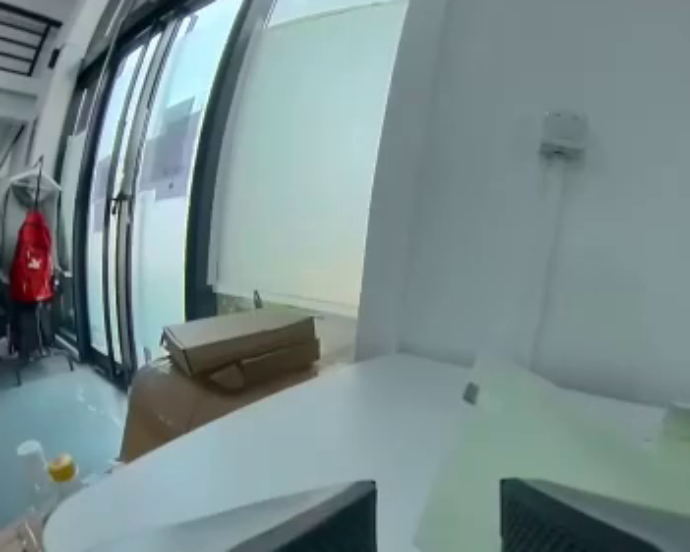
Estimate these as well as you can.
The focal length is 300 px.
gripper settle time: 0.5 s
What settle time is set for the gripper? The gripper settle time is 0.5 s.
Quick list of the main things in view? white table, cardboard boxes, glass doors, red bag, bottles, window blind
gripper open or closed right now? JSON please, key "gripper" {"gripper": "open"}
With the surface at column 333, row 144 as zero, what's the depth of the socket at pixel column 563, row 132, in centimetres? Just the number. -62.2
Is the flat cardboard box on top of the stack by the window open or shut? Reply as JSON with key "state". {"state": "shut"}
